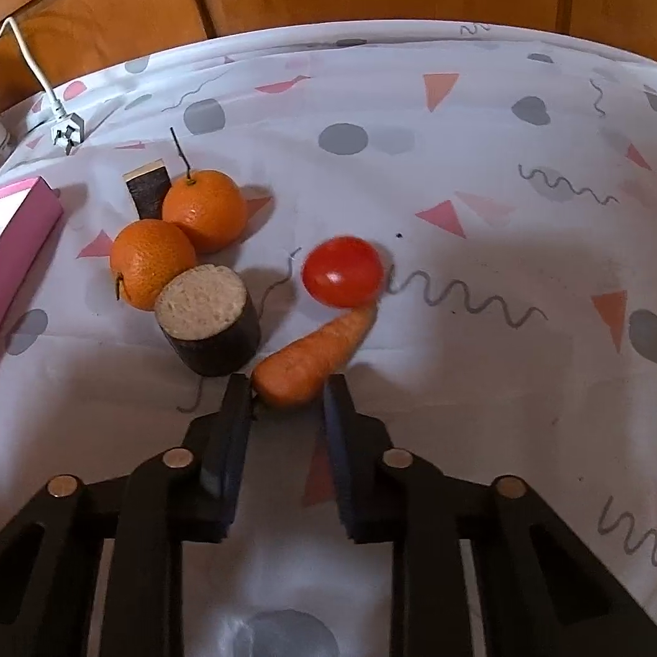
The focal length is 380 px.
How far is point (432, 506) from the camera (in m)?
0.061
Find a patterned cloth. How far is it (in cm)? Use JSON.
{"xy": [575, 215], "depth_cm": 15.8}
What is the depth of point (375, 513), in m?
0.065
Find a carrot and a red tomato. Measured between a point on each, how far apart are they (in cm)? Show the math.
Carrot: pixel (295, 372), depth ≈ 12.0 cm
Red tomato: pixel (344, 271), depth ≈ 13.6 cm
Difference in the image plane ≈ 3.7 cm
Depth difference = 13.6 - 12.0 = 1.6 cm
Straight-line distance = sqrt(difference in the image plane^2 + depth difference^2) = sqrt(3.7^2 + 1.6^2) = 4.0 cm
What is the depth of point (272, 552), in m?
0.096
